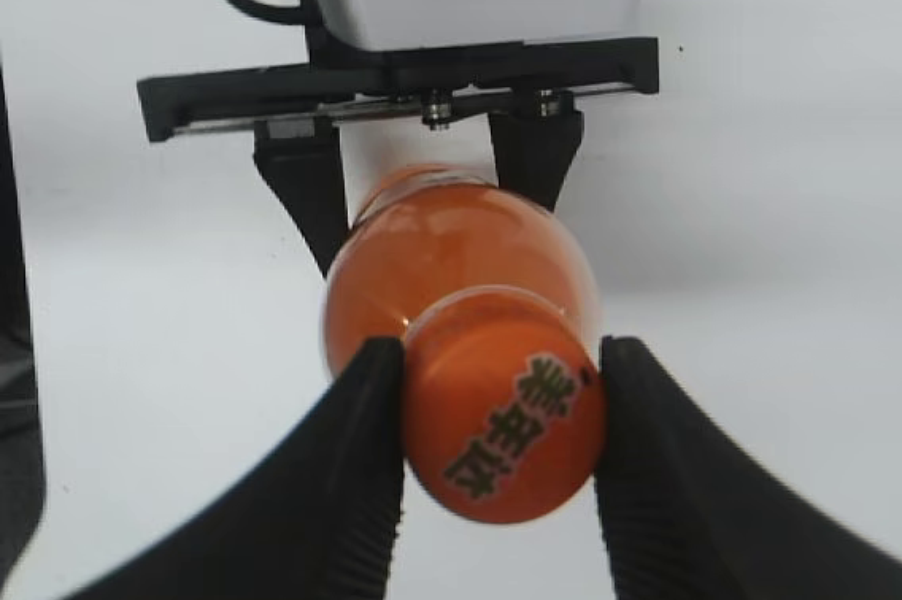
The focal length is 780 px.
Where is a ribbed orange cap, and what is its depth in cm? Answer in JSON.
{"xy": [502, 396], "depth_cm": 10.1}
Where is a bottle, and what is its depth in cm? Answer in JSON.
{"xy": [453, 265], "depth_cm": 13.9}
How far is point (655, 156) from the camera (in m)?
0.35
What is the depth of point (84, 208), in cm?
31.9
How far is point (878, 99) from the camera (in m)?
0.36
